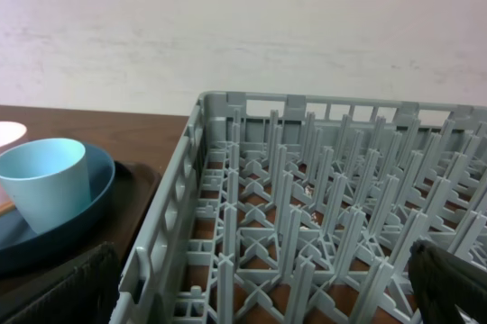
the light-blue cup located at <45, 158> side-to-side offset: 0.226 m left
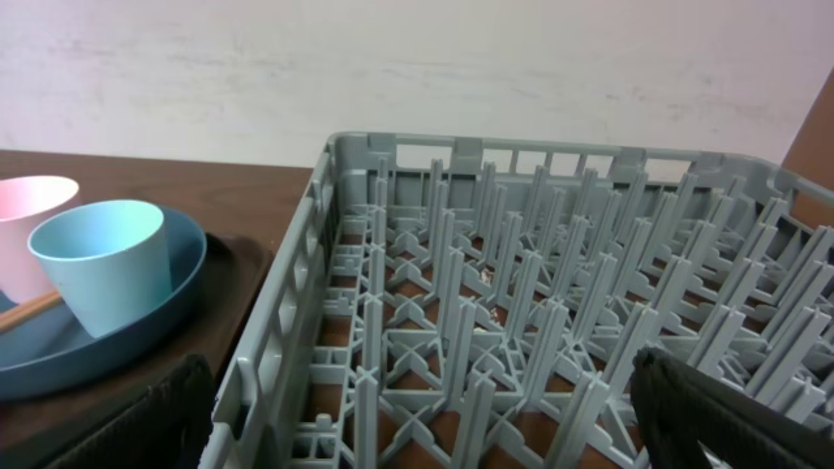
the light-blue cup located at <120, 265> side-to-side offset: 0.187 m left
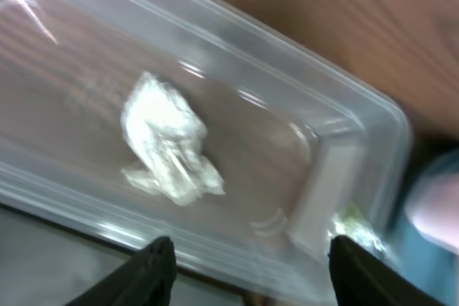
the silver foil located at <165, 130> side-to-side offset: 0.062 m left
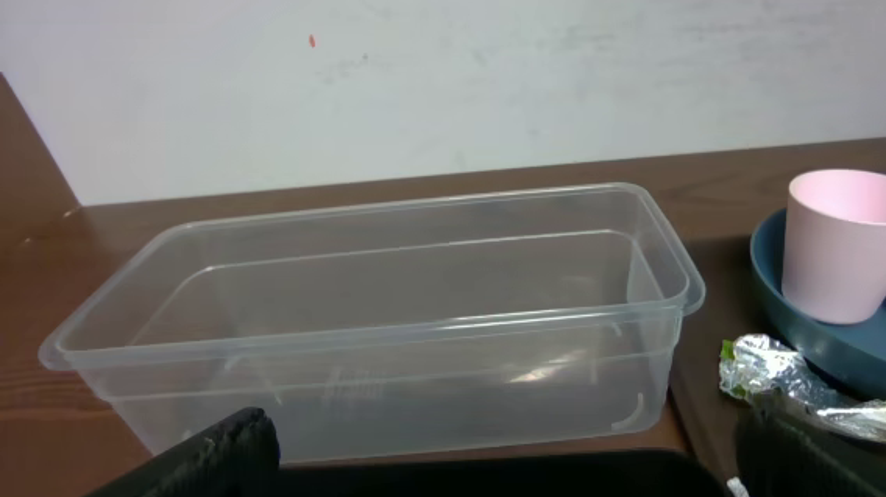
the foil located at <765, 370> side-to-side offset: 0.150 m right
